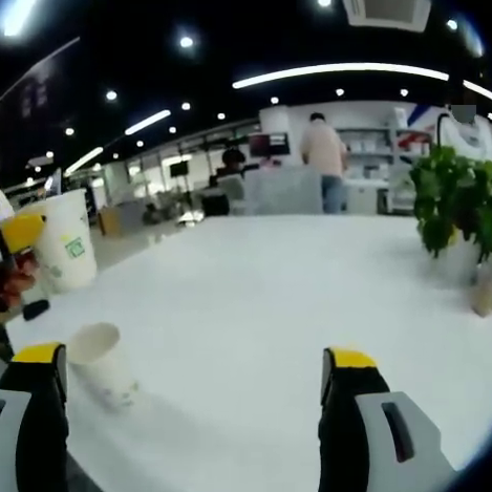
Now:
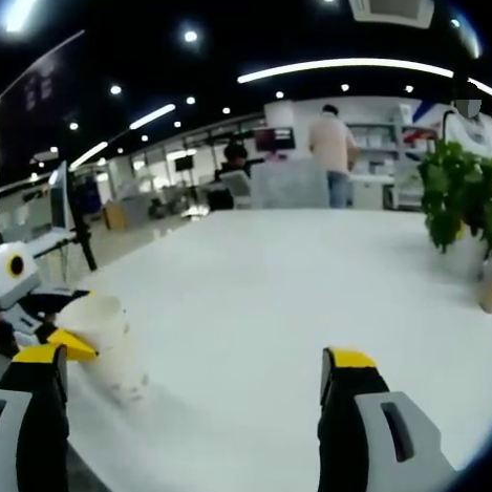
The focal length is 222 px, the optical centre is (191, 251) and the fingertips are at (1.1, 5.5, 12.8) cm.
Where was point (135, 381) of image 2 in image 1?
[127, 388]
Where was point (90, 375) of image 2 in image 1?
[83, 380]
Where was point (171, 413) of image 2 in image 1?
[165, 419]
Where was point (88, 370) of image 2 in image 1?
[81, 376]
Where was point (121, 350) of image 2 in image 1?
[113, 358]
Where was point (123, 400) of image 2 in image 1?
[115, 405]
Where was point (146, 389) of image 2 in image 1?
[137, 395]
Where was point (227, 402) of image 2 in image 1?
[219, 408]
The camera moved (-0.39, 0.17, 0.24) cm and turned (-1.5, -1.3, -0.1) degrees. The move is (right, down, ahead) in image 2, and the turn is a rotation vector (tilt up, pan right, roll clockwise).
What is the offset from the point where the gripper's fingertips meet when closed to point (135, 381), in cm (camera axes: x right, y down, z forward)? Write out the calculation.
Match in image 1: (127, 388)
Lens distortion: too large to triangulate
Estimated depth ≈ 21.3 cm
Right of the camera ≈ -6.3 cm
Down from the camera ≈ 14.7 cm
From the fingertips = (right, down, depth) - fingertips = (-6.3, 14.7, 21.3) - (1.1, 5.5, 12.8) = (-7.4, 9.2, 8.5) cm
Between the fingers? no
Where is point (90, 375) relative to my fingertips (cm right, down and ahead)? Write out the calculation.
Match in image 1: (83, 380)
Lens distortion: too large to triangulate
Estimated depth ≈ 19.2 cm
Right of the camera ≈ -10.7 cm
Down from the camera ≈ 13.2 cm
From the fingertips = (right, down, depth) - fingertips = (-10.7, 13.2, 19.2) - (1.1, 5.5, 12.8) = (-11.8, 7.7, 6.4) cm
Between the fingers? no
